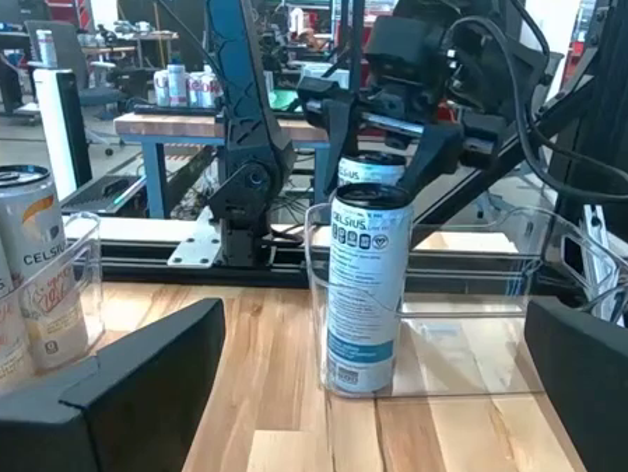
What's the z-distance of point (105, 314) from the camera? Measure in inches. 18 in.
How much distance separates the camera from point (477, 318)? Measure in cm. 46 cm.
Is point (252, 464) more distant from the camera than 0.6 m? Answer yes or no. No.
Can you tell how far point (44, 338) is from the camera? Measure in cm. 35 cm.
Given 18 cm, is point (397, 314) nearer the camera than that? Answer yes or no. No.
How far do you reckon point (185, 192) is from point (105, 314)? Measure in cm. 144 cm.
